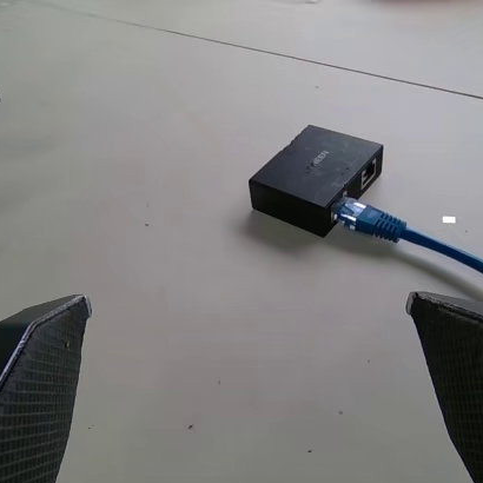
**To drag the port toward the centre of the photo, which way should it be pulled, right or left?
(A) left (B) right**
(A) left

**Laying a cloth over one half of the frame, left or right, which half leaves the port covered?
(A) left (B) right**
(B) right

